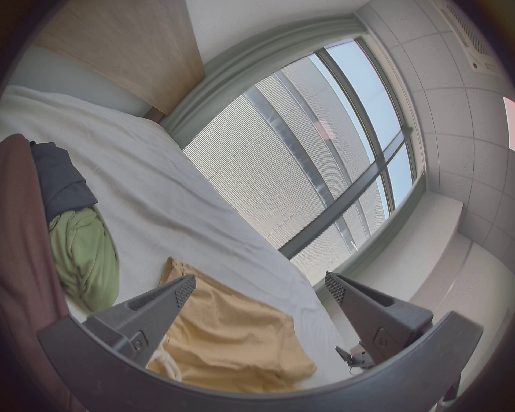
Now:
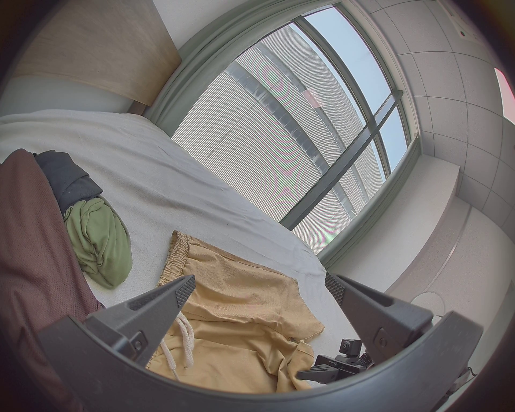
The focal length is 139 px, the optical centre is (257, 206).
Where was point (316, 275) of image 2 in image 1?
[311, 310]
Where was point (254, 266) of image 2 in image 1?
[250, 301]
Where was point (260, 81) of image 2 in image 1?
[275, 107]
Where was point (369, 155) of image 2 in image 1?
[374, 191]
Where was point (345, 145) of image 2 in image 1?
[351, 179]
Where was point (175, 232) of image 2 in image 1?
[171, 259]
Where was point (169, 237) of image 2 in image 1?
[163, 264]
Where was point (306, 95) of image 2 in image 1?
[317, 126]
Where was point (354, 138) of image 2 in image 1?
[361, 173]
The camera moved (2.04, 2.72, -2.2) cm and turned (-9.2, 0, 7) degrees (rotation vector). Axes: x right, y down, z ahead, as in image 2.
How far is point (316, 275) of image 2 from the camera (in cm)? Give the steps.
Same point in image 1: (311, 310)
Lens distortion: too large to triangulate
Depth by eye: about 80.1 cm
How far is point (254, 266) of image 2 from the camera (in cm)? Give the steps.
Same point in image 1: (250, 301)
Lens distortion: too large to triangulate
Depth by eye: about 40.6 cm
